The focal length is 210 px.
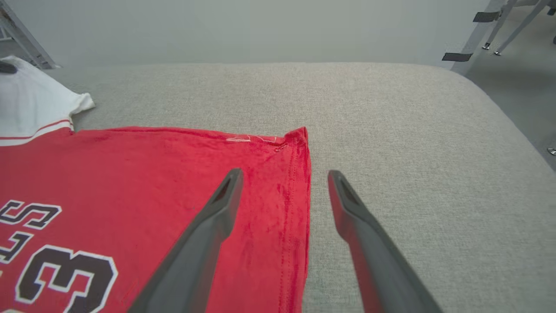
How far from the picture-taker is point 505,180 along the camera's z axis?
0.201m

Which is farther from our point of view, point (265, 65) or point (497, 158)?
point (265, 65)

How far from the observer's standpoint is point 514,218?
176mm

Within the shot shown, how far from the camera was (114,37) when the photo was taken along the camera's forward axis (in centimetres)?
56.0

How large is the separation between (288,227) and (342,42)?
49.9cm

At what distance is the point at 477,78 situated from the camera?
115.1 centimetres

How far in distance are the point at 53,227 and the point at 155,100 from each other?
17.7cm

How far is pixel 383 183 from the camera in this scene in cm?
19.8

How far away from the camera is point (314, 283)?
0.498 feet

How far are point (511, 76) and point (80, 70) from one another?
189.3 centimetres

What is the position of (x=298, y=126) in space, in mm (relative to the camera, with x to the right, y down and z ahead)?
(24, -33, 244)

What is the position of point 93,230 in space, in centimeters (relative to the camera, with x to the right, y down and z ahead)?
(-15.5, 6.3, 17.4)

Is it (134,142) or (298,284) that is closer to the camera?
(298,284)

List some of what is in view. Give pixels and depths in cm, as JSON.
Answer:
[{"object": "pale wall", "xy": [243, 30], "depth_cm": 51.3}, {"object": "red hem", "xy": [299, 208], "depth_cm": 17.9}]

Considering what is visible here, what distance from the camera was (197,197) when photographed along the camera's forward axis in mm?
189

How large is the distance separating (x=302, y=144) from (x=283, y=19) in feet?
1.338

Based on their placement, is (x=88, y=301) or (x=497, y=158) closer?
(x=88, y=301)

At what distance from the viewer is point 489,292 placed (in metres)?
0.144
